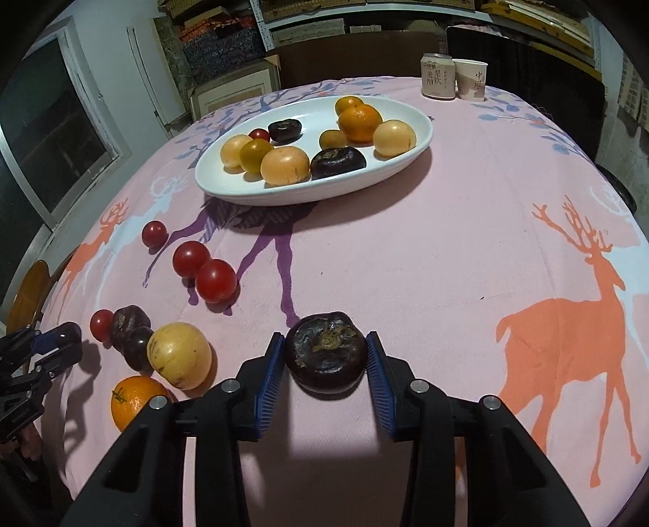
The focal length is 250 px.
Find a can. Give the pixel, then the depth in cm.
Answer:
(437, 77), 30.1 cm

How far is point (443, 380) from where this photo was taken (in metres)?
0.11

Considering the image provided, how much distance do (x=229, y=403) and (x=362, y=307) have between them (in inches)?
3.60

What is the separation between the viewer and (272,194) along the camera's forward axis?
0.16 m

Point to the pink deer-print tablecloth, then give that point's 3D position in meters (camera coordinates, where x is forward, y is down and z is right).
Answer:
[487, 243], at (0.146, -0.022, 0.111)

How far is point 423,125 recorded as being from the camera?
205mm

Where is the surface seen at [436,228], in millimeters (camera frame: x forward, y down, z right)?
(163, -34, 78)

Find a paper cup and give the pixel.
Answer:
(471, 80)

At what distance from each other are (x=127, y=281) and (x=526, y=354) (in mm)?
337

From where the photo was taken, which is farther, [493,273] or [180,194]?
[180,194]

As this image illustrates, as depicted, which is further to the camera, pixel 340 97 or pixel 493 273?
pixel 340 97

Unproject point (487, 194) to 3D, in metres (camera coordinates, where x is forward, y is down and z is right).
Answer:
(0.172, -0.069, 0.137)

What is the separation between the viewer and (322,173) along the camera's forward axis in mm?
188

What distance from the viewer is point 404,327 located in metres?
0.13

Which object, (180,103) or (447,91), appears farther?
(180,103)

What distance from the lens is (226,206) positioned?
22.9 cm

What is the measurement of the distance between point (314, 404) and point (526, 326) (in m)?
0.13

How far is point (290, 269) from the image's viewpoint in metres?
0.17

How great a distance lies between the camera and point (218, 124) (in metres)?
0.45

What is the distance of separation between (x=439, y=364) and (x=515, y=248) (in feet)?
0.34
